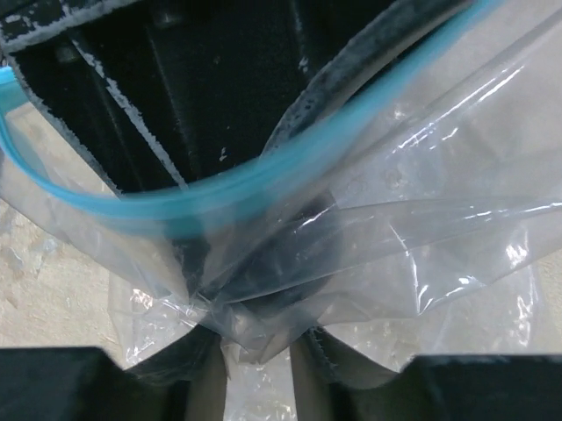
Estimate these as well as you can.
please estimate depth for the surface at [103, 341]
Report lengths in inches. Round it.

Approximately 7 in.

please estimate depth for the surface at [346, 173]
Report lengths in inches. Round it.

Approximately 7 in.

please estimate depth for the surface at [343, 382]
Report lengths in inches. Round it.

Approximately 3 in.

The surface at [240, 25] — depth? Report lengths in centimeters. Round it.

The camera is 6 cm from the surface at [240, 25].

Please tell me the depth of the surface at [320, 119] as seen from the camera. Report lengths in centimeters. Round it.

Approximately 6 cm.

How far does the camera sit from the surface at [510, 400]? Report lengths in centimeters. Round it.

Looks like 3 cm.

